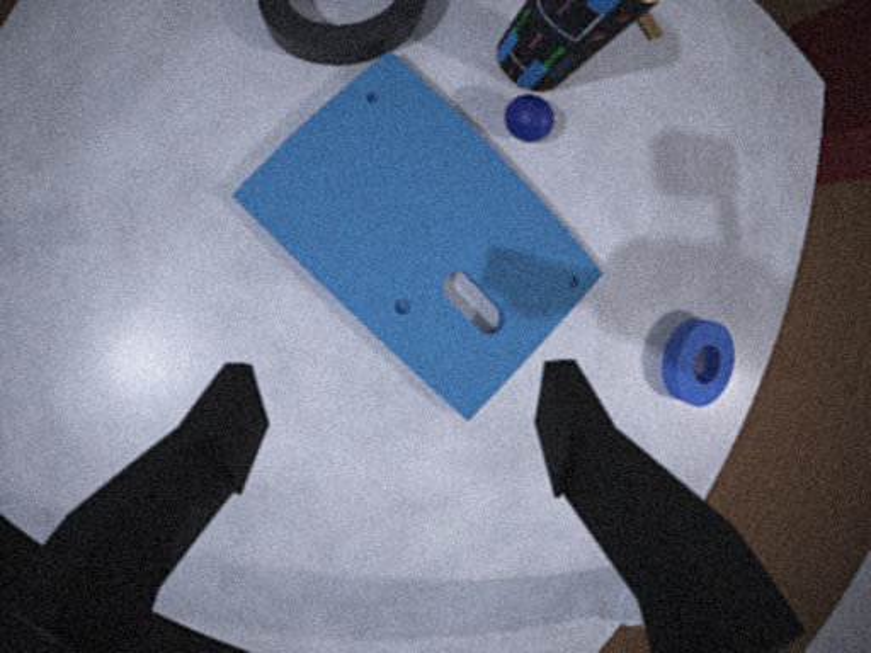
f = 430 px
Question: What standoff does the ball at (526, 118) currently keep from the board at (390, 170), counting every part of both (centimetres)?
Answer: 1.6

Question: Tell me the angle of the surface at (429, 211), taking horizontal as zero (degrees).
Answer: 0

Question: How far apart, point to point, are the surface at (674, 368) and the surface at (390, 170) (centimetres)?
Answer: 24.7

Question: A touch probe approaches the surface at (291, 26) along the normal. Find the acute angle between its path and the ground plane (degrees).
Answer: 90

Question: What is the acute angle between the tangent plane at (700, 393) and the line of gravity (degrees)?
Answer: 89

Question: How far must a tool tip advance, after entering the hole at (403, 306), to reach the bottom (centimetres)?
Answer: 0.4

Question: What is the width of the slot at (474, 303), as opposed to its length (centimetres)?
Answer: 1.9

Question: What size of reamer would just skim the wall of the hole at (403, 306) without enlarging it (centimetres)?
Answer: 1.0

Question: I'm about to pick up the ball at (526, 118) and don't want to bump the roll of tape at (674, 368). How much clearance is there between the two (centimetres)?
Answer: 18.0

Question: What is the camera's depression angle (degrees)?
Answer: 78

